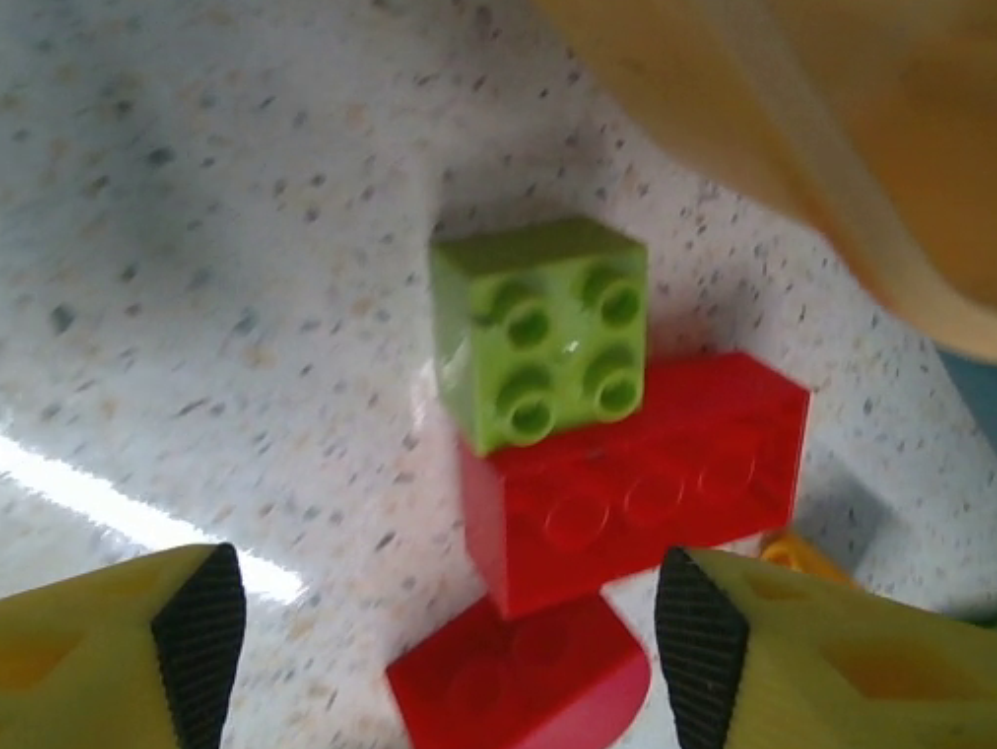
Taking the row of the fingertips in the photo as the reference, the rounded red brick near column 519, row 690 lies below it.
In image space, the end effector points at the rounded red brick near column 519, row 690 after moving down.
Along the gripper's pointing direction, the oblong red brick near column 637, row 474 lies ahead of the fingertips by 0.04 metres.
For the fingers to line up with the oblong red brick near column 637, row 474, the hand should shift 0.03 metres to the right.
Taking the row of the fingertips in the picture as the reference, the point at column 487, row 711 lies below it.
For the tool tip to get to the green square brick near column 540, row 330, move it 0.01 metres to the right, 0.01 metres up and 0.04 metres forward.
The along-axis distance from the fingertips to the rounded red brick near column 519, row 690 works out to 0.03 metres.
